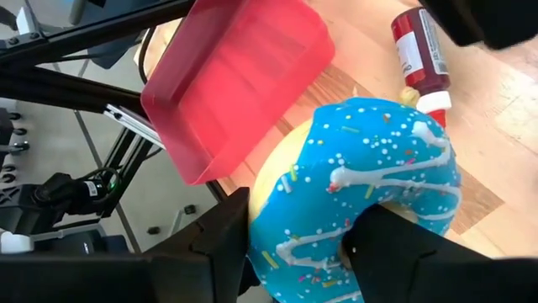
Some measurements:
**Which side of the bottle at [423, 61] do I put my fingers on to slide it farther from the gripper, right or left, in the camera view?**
left

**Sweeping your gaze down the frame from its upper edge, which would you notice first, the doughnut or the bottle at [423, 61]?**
the bottle

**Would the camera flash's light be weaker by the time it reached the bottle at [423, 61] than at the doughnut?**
yes

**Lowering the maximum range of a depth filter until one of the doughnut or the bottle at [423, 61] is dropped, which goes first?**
the bottle

